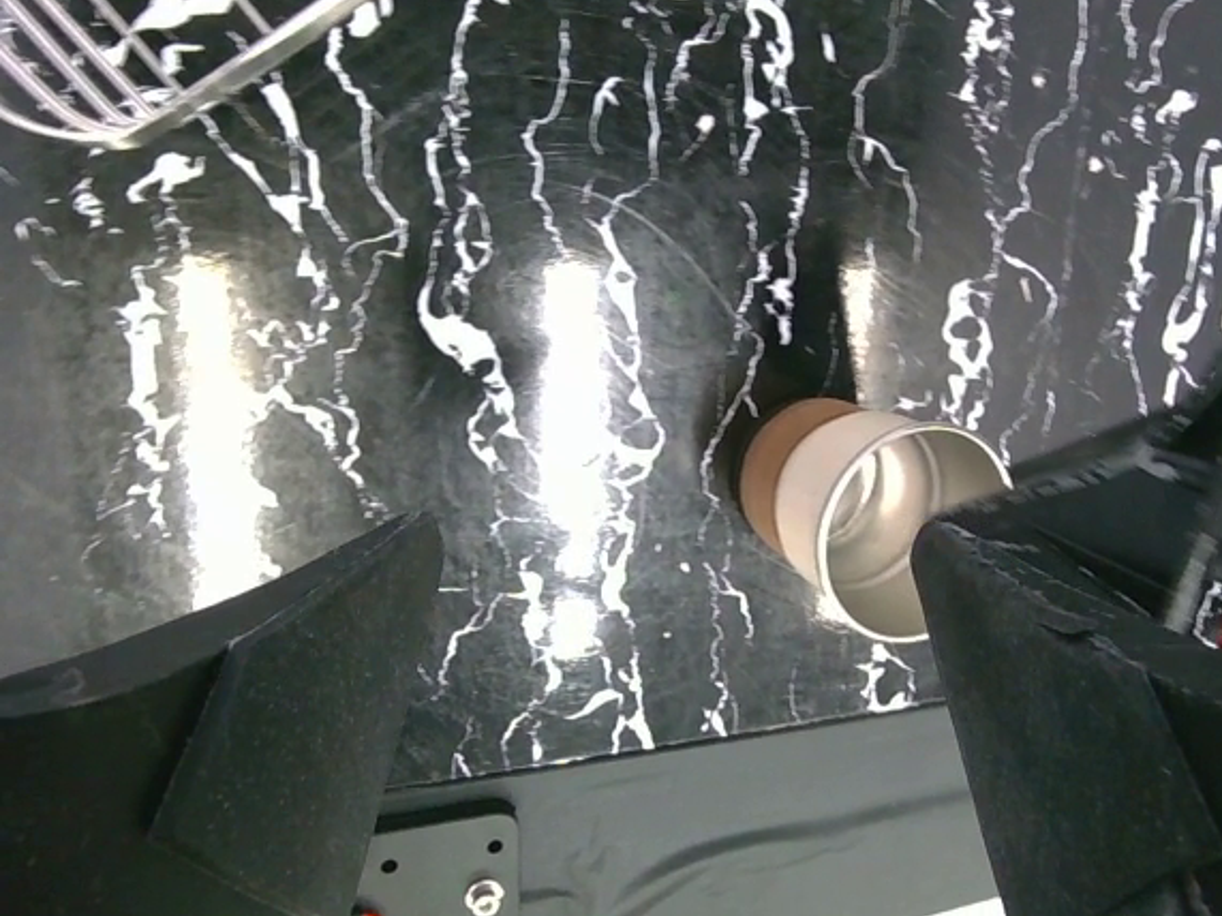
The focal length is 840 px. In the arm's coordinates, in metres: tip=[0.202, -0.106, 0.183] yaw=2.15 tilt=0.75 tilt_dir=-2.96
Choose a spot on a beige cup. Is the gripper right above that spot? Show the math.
Beige cup: pixel (839, 486)
Going straight down, the gripper lands at: (523, 393)
Error right in the picture ≈ 0.090 m
Error up in the picture ≈ -0.023 m
Picture right, in the arm's axes = (cos(yaw), sin(yaw)) = (cos(2.15), sin(2.15)) = (-0.547, 0.837)
Picture up, in the arm's axes = (-sin(yaw), cos(yaw)) = (-0.837, -0.547)
Move = error right × picture right + error up × picture up = 0.090 × (-0.547, 0.837) + (-0.023) × (-0.837, -0.547) = (-0.030, 0.088) m
Target = tip + move = (0.202, -0.106) + (-0.030, 0.088) = (0.172, -0.018) m
Distance to move = √((-0.030)² + 0.088²) = 0.093 m
Lined up (within 0.02 m)? 0.093 ≥ 0.02, so no
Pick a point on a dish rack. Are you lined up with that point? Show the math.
Dish rack: pixel (73, 90)
Going straight down, the gripper lands at: (523, 393)
Error right in the picture ≈ -0.133 m
Error up in the picture ≈ 0.096 m
Picture right, in the arm's axes = (cos(yaw), sin(yaw)) = (cos(2.15), sin(2.15)) = (-0.547, 0.837)
Picture up, in the arm's axes = (-sin(yaw), cos(yaw)) = (-0.837, -0.547)
Move = error right × picture right + error up × picture up = -0.133 × (-0.547, 0.837) + 0.096 × (-0.837, -0.547) = (-0.008, -0.164) m
Target = tip + move = (0.202, -0.106) + (-0.008, -0.164) = (0.194, -0.270) m
Distance to move = √((-0.008)² + (-0.164)²) = 0.164 m
Lined up (within 0.02 m)? 0.164 ≥ 0.02, so no
